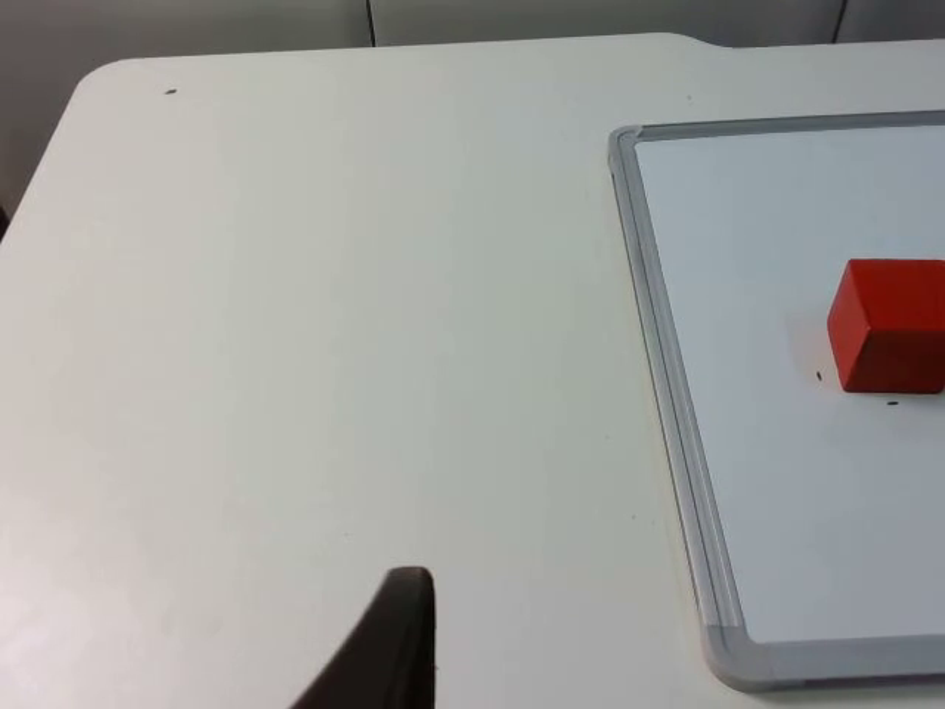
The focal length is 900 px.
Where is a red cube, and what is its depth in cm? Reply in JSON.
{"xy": [888, 313], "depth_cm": 43.9}
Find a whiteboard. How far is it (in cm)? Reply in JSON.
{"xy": [829, 476], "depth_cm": 44.6}
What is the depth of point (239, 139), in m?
0.670
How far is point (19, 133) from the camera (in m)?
0.871
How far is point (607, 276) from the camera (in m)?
0.554
